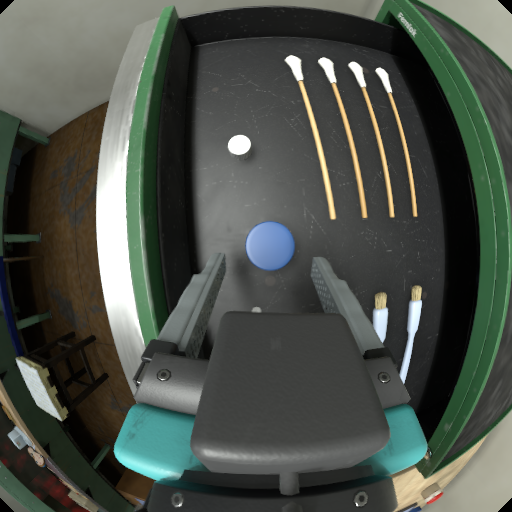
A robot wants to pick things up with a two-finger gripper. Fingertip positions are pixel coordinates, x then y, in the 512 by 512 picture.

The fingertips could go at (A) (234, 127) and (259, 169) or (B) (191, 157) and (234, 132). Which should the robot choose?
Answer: A

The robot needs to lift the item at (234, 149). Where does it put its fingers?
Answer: [[219, 155], [261, 145]]

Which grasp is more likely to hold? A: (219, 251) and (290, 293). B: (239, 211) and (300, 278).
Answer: B

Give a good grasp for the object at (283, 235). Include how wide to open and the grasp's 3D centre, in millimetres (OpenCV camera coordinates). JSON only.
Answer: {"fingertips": [[259, 278], [278, 212]], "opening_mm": 65, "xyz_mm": [12, -10, 200]}

